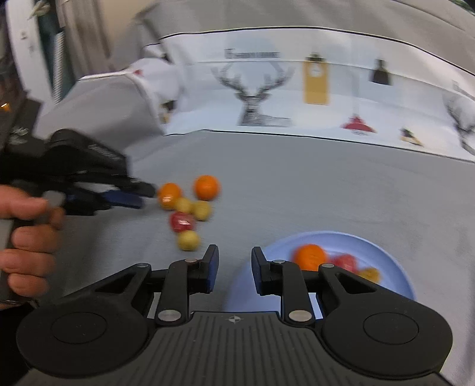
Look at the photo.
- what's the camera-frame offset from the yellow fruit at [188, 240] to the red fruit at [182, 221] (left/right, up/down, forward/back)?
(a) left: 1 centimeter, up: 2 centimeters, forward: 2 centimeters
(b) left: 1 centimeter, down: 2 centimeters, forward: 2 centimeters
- a
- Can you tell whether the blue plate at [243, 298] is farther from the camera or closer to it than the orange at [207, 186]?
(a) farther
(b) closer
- b
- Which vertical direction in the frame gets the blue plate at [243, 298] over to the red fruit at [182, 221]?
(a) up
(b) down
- a
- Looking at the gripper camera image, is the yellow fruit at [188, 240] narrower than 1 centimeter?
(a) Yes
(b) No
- b
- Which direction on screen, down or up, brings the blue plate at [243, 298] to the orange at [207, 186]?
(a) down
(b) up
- b
